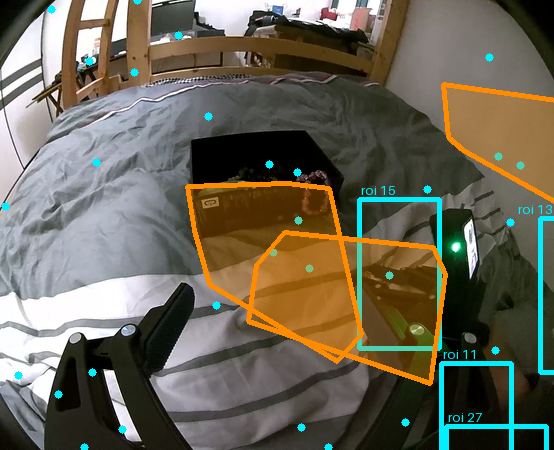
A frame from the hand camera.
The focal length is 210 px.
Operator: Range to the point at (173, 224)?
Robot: About 22.1 cm from the camera.
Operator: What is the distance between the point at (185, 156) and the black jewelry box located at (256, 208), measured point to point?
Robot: About 17.0 cm apart.
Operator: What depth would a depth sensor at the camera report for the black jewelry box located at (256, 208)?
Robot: The camera is 22.9 cm from the black jewelry box located at (256, 208).
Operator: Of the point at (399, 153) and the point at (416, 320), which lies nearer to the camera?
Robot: Going with the point at (416, 320).
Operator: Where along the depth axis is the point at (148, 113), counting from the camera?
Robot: It's about 37.0 cm away.
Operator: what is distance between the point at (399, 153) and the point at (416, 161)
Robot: Estimated: 5.0 cm.
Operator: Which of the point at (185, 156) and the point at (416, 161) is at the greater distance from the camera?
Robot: Farther: the point at (416, 161)
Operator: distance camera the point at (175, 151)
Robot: The depth is 29.7 cm.
